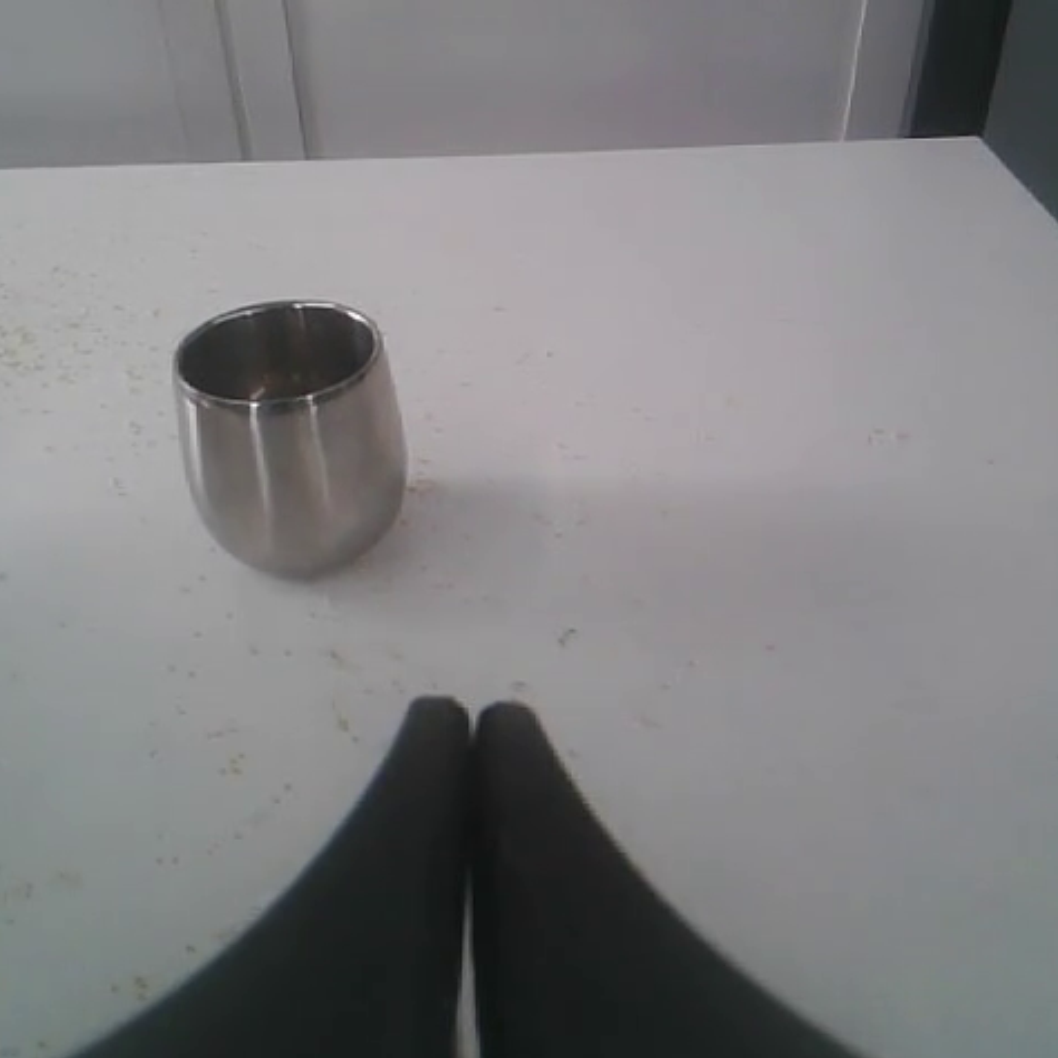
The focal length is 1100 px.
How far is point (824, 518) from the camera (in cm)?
40.0
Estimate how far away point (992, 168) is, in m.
0.638
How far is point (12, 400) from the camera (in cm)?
50.1
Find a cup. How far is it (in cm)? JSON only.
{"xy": [291, 447], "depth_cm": 35.3}
